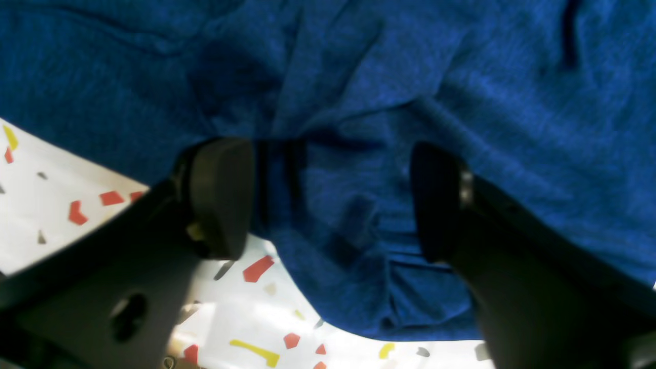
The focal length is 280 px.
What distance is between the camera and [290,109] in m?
0.108

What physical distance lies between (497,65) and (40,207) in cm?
21.5

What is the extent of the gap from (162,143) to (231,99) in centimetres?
3.5

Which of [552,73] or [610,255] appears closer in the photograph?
[552,73]

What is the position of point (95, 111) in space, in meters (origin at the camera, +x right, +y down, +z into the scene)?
(-0.104, -0.033, 0.124)

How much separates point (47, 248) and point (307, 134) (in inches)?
5.72

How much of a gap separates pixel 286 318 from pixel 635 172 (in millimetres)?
188

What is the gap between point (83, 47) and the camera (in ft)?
0.382

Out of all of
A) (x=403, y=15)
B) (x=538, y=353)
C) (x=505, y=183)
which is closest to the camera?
(x=538, y=353)

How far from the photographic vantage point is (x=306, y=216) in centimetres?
12.0

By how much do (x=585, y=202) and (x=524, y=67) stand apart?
70mm

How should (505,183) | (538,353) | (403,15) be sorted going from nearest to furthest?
(538,353), (403,15), (505,183)

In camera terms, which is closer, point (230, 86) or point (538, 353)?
point (538, 353)

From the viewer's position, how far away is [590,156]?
121 millimetres

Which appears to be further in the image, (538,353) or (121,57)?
(121,57)

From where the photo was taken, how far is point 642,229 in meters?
0.131

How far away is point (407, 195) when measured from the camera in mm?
121

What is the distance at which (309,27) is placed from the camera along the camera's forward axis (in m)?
0.101

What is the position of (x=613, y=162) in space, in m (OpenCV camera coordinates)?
(0.128, -0.010, 0.124)

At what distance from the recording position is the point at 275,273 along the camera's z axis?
0.506 feet

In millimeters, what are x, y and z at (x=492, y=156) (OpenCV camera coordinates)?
(69, -12, 119)

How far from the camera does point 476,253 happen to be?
0.072 meters

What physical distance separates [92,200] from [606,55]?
0.818 ft
